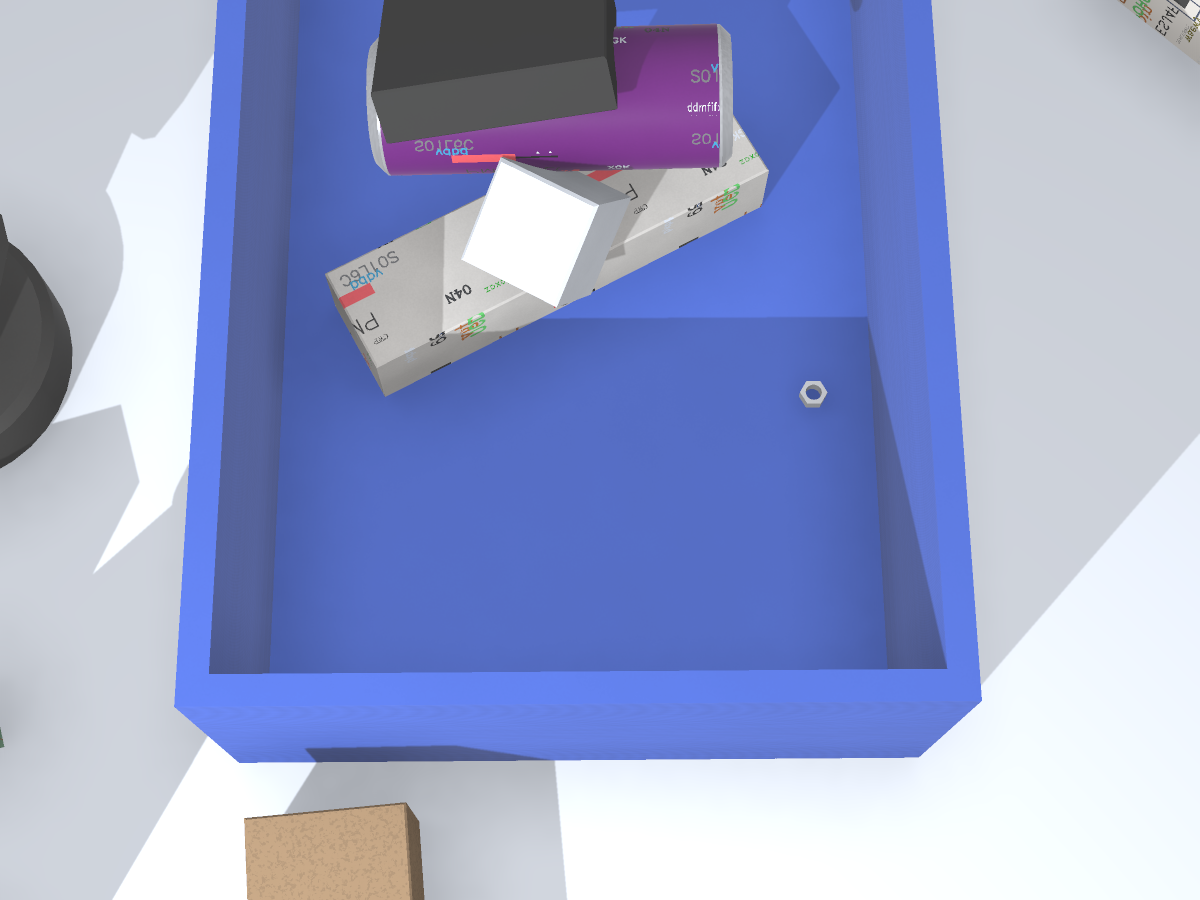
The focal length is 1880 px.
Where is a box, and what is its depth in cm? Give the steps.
Location: (491, 64)
Opposite edges: (374, 71), (615, 71)
Size in the image = 615 - 374 = 241 px
Actual size ≈ 8.8 cm
Depth = focal length · actual size / size in the image = 1880 · 8.8 / 241 = 68.6 cm
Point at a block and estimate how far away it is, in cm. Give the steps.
Location: (545, 230)
Opposite edges: (483, 204), (606, 255)
Size in the image = √((606 - 483)² + (255 - 204)²) = 133 px
Actual size ≈ 5.2 cm
Depth = focal length · actual size / size in the image = 1880 · 5.2 / 133 = 73.5 cm
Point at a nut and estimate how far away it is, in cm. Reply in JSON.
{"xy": [817, 387], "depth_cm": 76.0}
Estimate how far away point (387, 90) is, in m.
0.665
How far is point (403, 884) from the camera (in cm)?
64.8
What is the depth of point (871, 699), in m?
0.606
